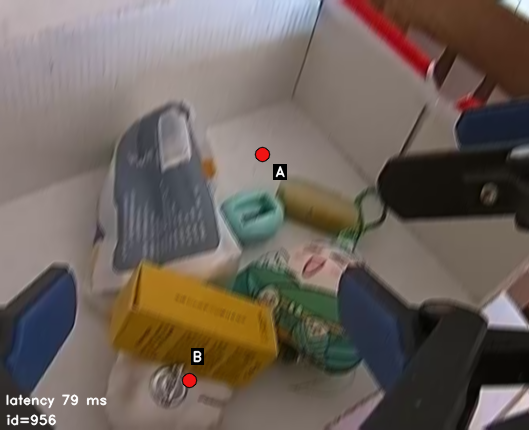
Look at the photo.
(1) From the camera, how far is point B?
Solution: 10.7 inches
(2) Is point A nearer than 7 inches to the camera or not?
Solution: No
